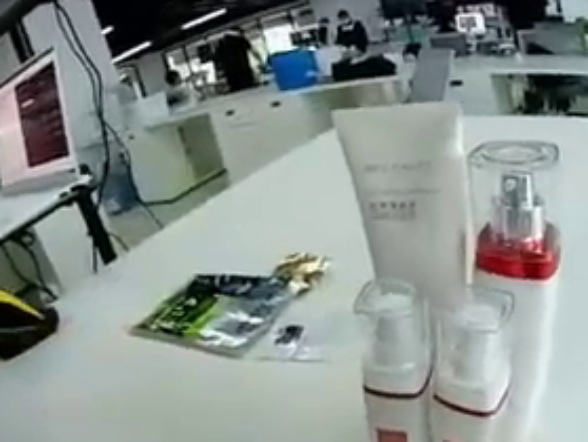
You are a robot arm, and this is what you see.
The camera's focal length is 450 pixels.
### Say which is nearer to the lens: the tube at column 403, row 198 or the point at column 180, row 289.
the tube at column 403, row 198

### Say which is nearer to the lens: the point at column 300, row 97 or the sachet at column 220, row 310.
the sachet at column 220, row 310

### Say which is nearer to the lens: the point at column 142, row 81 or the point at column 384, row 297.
the point at column 384, row 297

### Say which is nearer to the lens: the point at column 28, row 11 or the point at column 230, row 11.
the point at column 28, row 11

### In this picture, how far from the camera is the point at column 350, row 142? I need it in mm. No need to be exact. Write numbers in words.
two hundred six millimetres

